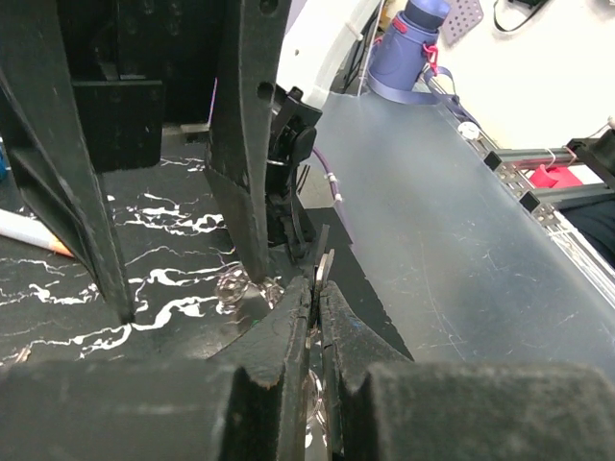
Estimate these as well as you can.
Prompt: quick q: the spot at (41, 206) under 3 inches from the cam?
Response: No.

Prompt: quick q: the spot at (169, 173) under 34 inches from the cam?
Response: Yes.

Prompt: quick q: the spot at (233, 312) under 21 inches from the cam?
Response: Yes.

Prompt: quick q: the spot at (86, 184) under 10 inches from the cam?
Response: Yes.

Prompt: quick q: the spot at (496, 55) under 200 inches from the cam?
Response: Yes.

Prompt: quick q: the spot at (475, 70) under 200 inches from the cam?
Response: Yes.

